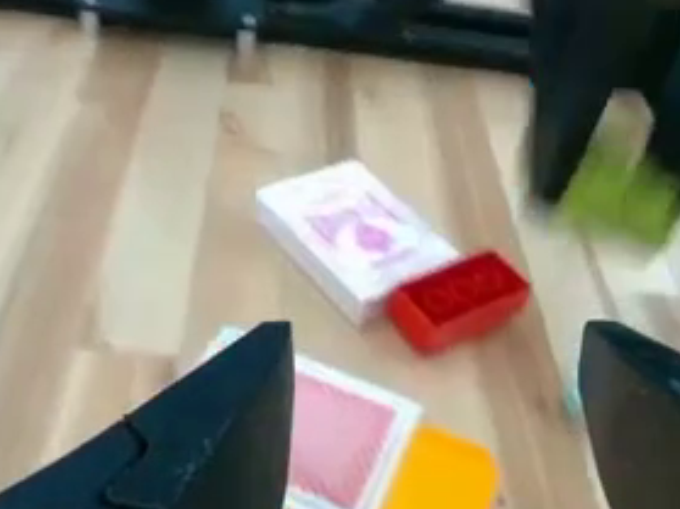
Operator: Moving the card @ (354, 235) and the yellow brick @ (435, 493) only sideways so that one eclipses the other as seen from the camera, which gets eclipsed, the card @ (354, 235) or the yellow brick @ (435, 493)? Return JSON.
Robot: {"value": "the card"}
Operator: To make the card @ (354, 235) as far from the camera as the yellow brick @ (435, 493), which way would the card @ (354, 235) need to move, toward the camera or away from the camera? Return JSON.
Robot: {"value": "toward the camera"}
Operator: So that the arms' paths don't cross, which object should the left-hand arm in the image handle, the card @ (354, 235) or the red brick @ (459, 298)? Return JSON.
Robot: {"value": "the card"}
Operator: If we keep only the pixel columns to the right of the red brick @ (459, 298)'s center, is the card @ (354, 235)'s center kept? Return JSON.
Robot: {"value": "no"}
